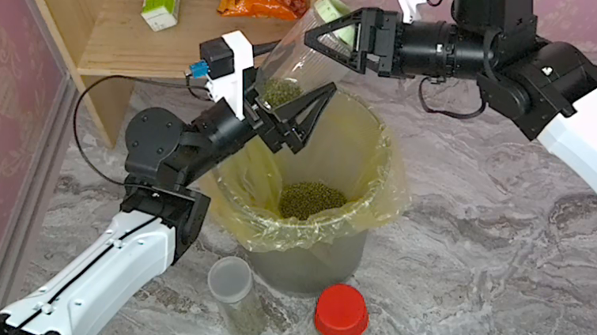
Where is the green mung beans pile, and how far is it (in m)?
(297, 201), 0.972 m
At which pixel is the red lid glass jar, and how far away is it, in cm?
(341, 313), 76.1 cm
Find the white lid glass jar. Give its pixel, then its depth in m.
(230, 279), 0.742 m
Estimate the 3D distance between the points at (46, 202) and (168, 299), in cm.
30.8
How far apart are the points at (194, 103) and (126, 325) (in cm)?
43.9
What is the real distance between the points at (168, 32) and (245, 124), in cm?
38.2
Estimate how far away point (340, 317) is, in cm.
76.1
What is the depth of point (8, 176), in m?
1.050
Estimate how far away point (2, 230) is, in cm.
103.7
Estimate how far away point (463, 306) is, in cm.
89.7
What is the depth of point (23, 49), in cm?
110.9
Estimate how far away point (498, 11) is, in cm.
52.4
